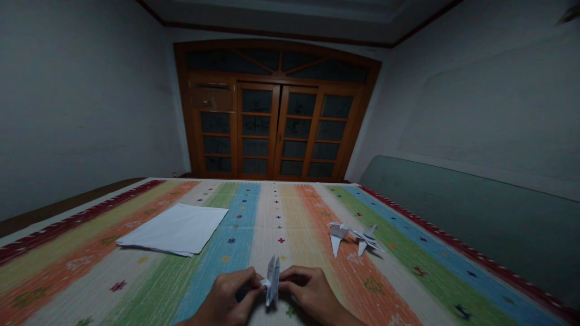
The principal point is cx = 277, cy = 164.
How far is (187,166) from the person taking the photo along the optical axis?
2.464m

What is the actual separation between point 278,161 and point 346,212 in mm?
1804

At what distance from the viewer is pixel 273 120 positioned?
6.802 feet

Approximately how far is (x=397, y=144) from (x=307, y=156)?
3.652 feet

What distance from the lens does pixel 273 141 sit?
2.210 meters

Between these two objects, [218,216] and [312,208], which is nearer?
[218,216]

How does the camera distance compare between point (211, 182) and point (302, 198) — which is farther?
point (211, 182)

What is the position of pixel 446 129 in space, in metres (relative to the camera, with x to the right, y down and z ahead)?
(1.513, -0.410, 1.259)

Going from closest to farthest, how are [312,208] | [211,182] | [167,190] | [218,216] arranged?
[218,216] < [312,208] < [167,190] < [211,182]

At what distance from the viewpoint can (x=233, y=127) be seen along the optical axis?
6.936 ft

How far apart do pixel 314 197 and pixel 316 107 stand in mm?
1822

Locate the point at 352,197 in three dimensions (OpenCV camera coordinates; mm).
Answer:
(407, 244, 767)

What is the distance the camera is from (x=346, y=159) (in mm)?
2408

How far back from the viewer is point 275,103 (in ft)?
6.457

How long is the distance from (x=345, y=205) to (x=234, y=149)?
6.631 ft

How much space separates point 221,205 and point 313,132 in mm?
1943

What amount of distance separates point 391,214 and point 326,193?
29.8cm

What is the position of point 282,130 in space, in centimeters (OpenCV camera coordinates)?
(6.9, -68.3, 215.0)

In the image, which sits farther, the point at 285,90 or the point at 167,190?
the point at 285,90

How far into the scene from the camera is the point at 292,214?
1.889ft

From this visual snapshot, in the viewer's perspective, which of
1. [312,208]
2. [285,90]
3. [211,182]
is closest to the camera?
[312,208]

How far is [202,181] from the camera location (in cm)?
85.5

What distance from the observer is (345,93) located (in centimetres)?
195.9
